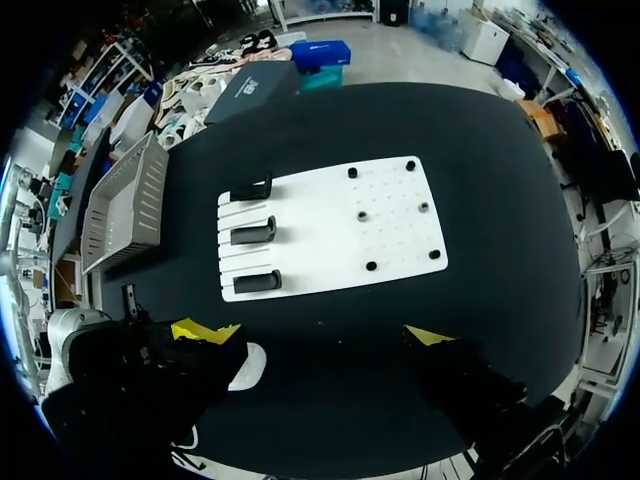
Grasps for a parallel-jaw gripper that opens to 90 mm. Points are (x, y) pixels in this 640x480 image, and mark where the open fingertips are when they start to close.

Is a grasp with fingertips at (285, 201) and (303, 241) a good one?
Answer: No

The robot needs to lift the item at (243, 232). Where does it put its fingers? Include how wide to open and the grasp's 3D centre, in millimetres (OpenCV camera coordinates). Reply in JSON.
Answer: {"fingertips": [[258, 220], [261, 252]], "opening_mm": 42, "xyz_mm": [-82, -19, 259]}

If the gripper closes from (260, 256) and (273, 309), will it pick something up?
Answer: Yes

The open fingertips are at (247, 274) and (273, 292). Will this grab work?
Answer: No

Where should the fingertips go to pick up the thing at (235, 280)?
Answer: [[261, 265], [266, 299]]

